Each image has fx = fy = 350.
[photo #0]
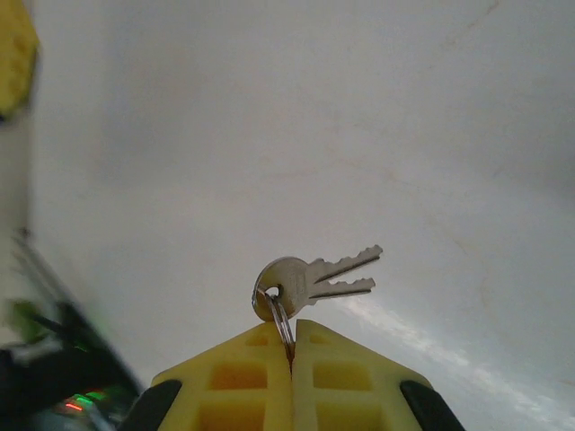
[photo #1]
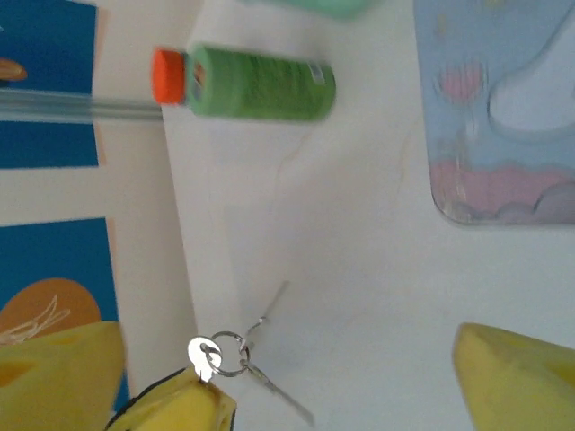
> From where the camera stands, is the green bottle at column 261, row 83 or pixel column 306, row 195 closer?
the green bottle at column 261, row 83
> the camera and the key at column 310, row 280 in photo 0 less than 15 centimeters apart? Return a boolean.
true
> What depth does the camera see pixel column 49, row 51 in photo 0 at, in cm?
approx. 44.0 centimeters
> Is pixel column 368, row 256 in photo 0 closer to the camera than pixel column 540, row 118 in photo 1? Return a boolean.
false
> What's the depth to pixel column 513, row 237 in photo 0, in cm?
approx. 14.1 centimeters
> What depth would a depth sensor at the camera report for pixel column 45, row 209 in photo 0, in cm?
approx. 50.3 centimeters
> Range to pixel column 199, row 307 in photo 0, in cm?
approx. 28.2 centimeters
